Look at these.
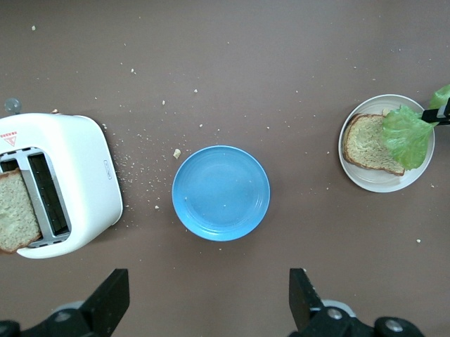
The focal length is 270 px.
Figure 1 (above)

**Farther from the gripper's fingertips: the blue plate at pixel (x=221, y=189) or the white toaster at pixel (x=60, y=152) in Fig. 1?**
the blue plate

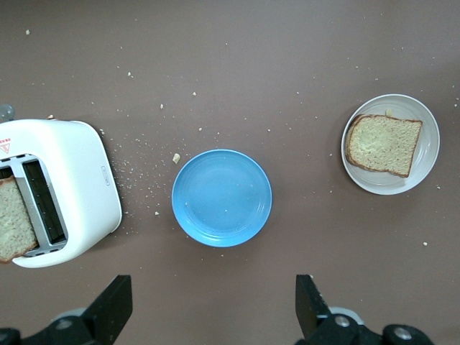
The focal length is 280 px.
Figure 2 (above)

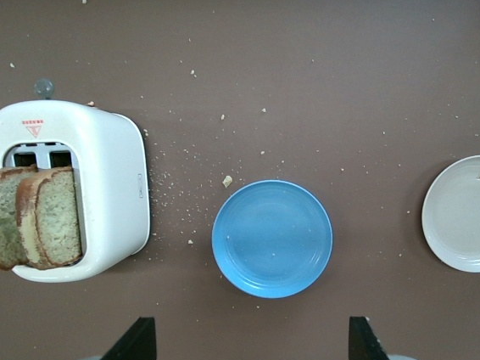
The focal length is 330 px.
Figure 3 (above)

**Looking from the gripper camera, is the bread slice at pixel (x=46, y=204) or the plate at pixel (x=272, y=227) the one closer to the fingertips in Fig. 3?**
the bread slice

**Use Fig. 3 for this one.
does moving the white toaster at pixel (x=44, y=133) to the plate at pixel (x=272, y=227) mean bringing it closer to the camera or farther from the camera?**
farther

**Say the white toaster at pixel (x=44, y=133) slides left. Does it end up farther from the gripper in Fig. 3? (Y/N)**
Y

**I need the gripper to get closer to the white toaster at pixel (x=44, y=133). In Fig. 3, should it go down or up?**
up

